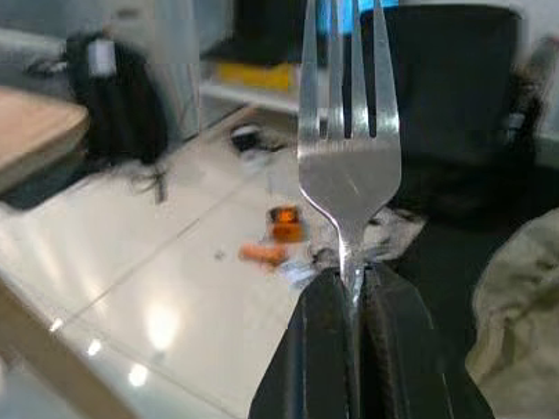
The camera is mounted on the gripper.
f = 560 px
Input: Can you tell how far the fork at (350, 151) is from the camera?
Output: About 12.7 cm
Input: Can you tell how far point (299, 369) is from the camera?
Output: About 7.5 cm
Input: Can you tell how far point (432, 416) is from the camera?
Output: About 6.8 cm
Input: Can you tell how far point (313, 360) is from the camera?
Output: About 7.5 cm
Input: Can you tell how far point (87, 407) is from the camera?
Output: About 68.0 cm
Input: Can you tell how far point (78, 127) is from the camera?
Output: About 47.5 cm
